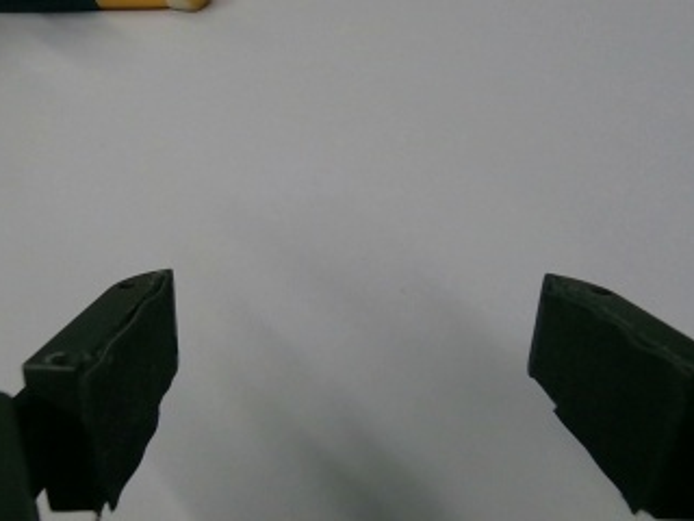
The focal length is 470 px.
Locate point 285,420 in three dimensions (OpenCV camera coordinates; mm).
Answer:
(-20, 52, 151)

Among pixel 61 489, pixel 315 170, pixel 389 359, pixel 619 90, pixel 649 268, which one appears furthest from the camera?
pixel 619 90

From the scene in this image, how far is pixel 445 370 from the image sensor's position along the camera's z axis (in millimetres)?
163

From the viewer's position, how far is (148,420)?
0.08m

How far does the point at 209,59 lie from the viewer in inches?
10.56

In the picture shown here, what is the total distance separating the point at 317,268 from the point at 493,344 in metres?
0.07

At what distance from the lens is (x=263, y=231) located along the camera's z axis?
19.6cm

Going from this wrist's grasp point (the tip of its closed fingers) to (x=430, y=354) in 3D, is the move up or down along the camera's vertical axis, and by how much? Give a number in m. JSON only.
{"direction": "down", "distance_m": 0.026}

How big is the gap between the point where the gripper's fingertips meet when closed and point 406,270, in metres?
0.08

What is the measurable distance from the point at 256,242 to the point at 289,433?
78 mm

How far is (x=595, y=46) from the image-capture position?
276 millimetres

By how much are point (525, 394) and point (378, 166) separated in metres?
0.12

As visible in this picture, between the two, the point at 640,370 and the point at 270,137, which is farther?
the point at 270,137

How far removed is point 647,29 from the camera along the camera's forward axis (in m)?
0.28

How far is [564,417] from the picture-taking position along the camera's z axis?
0.293ft

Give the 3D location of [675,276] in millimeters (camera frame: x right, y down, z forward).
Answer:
(123, 6, 187)

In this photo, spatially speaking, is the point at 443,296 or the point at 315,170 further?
the point at 315,170

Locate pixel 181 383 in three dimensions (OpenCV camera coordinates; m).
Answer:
(-0.057, 0.042, 0.158)

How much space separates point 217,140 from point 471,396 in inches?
6.42

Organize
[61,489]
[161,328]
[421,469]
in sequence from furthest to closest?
[421,469]
[161,328]
[61,489]

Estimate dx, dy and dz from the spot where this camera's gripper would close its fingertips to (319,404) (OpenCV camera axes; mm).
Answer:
(-8, 41, 42)

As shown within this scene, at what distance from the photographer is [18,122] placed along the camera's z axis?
0.773ft

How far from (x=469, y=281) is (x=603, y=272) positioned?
51 mm

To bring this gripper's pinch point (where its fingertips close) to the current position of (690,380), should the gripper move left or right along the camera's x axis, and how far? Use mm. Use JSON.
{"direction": "right", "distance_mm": 47}

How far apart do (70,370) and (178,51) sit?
0.866 ft

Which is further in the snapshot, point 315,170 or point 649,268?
point 315,170

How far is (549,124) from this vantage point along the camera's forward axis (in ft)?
0.78
